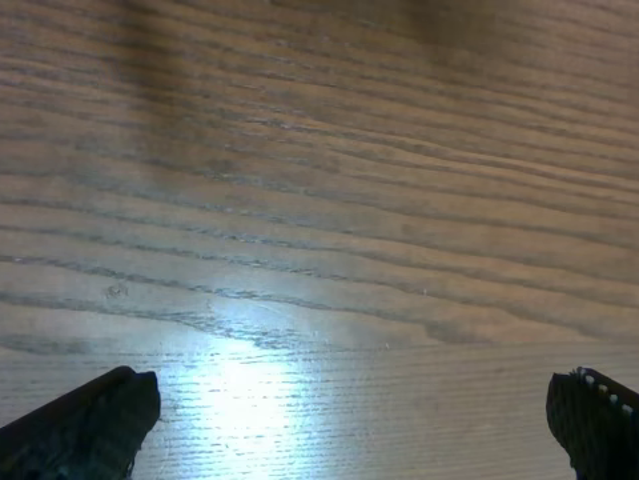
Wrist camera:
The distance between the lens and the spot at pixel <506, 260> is 20 cm.
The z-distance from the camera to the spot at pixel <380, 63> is 16 cm.
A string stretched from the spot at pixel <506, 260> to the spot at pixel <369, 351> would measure 8 cm.
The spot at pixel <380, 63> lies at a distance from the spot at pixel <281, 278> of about 9 cm.
